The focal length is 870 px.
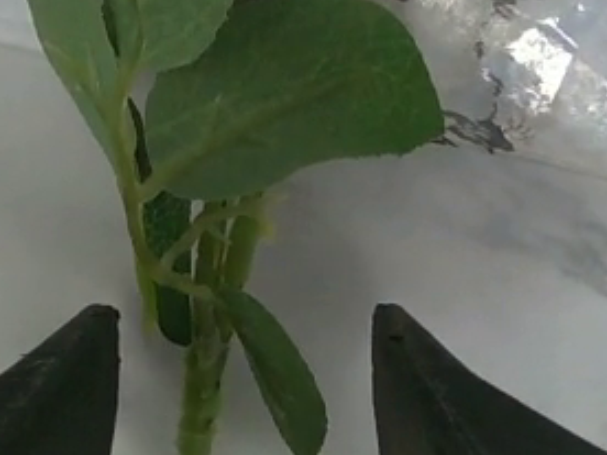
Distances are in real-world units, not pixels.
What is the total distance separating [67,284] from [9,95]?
3.6 cm

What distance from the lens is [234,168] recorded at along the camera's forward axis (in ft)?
0.346

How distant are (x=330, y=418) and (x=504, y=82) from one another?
71mm

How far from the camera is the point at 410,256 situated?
15.7cm

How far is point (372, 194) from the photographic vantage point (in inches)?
6.03

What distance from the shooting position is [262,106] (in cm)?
10.2

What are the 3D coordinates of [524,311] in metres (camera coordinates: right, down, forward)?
(0.041, 0.015, 0.162)

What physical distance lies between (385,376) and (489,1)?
0.210 ft

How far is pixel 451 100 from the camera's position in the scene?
148 millimetres

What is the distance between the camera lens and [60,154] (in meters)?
0.149

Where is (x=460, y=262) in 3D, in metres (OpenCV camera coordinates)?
(0.028, 0.006, 0.158)

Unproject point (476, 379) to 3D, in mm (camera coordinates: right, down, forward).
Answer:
(21, 18, 106)

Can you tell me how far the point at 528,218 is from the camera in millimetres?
156

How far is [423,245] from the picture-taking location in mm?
157

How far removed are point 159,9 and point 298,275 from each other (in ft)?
0.248

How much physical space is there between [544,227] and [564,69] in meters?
0.029

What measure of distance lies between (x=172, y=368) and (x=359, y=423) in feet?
0.124

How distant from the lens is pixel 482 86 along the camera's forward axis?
147mm
